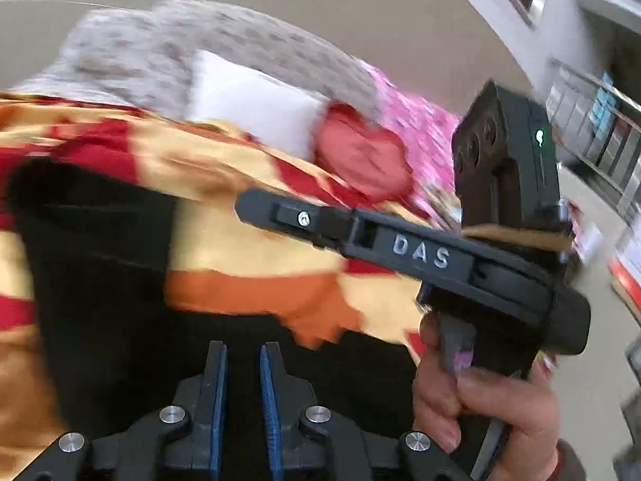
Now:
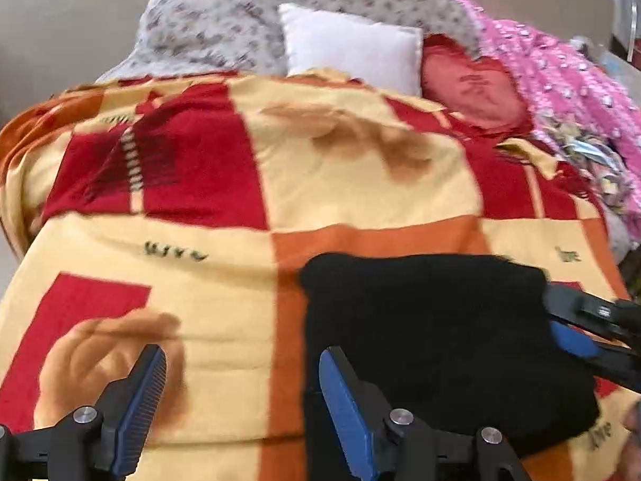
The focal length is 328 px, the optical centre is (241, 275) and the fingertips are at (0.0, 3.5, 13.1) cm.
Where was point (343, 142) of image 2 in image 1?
[224, 195]
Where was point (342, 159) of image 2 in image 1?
[220, 211]
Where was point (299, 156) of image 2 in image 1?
[182, 202]
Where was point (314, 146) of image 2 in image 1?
[197, 195]
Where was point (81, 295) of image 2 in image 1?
out of view
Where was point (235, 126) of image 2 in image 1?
[132, 167]
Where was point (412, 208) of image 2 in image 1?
[278, 260]
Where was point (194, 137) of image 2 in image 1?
[95, 171]
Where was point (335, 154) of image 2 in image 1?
[214, 205]
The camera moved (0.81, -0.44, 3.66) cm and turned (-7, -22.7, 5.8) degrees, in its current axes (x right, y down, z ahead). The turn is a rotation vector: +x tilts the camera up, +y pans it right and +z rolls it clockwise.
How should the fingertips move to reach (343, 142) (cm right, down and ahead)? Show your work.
Same point in image 1: (224, 195)
Lens distortion: too large to triangulate
Depth by eye ≈ 30.8 cm
Right of the camera ≈ 10.6 cm
Down from the camera ≈ -13.8 cm
From the fingertips = (right, down, depth) − fingertips = (10.6, -13.8, 30.8) − (0.0, 3.5, 13.1) = (10.6, -17.3, 17.7) cm
Between the fingers? no
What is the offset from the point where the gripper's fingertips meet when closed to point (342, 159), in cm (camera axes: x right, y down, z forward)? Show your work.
Same point in image 1: (220, 211)
Lens distortion: small
Corrected for the turn = (220, 211) rotated by (7, 22.7, -5.8) degrees = (346, 159)
Shift in x = 346 − 342 = 4 px, too small to triangulate
Depth by eye ≈ 31.1 cm
Right of the camera ≈ 10.4 cm
Down from the camera ≈ -11.9 cm
From the fingertips = (right, down, depth) − fingertips = (10.4, -11.9, 31.1) − (0.0, 3.5, 13.1) = (10.4, -15.4, 18.0) cm
Between the fingers? no
